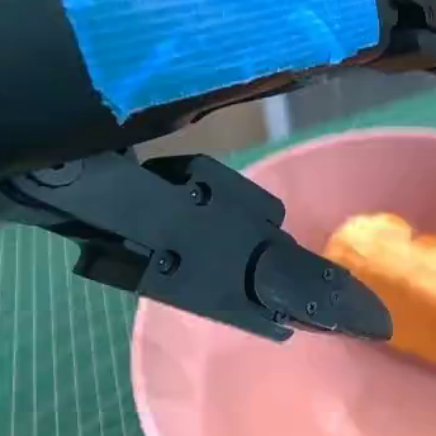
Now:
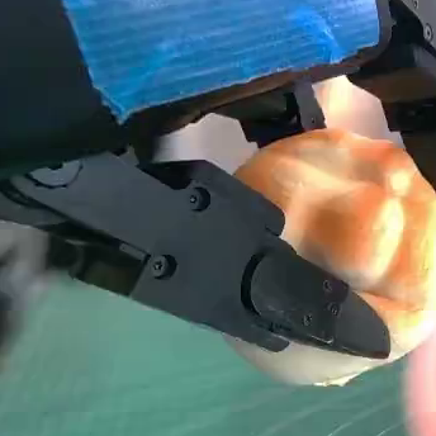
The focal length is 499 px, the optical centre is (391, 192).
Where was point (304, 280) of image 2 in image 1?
on the gripper
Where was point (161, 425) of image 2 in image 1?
out of view
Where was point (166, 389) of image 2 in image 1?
out of view
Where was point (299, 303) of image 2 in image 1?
on the gripper
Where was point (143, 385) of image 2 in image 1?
out of view
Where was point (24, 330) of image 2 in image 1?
out of view
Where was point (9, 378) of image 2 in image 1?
out of view
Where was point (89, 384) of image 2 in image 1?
out of view
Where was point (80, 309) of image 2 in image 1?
out of view
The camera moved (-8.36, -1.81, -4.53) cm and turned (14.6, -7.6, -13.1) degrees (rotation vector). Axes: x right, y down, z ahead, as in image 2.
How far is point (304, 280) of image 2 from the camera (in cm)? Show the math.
In image 1: it moves with the camera, so can't triangulate
Depth ≈ 10.0 cm
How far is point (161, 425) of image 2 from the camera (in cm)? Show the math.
In image 1: out of view, so can't triangulate
Depth ≈ 29.7 cm
